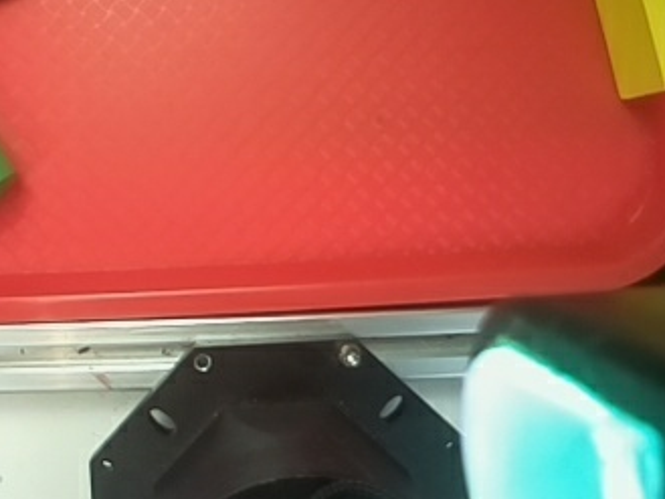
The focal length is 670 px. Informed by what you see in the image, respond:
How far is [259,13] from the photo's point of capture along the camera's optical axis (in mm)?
273

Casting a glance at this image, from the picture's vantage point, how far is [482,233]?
292 millimetres

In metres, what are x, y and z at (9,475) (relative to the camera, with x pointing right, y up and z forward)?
(-0.135, -0.098, 0.274)

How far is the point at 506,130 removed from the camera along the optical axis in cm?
29.2

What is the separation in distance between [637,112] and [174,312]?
214mm

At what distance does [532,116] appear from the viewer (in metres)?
0.29

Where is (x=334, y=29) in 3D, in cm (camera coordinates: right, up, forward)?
(0.2, 9.3, 27.8)

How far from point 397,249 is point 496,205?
0.05m

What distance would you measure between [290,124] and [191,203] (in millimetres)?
53

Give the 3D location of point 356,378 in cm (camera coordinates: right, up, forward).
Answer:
(0.9, -4.9, 26.3)

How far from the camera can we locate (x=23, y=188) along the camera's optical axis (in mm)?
263

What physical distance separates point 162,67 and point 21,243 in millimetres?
95

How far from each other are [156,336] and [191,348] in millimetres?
15

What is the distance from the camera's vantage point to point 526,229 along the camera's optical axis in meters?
0.29

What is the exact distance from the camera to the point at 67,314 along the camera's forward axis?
0.856ft

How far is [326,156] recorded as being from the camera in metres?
0.28

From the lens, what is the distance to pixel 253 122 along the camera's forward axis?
0.905 feet

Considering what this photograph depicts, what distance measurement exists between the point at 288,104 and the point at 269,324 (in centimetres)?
9.2
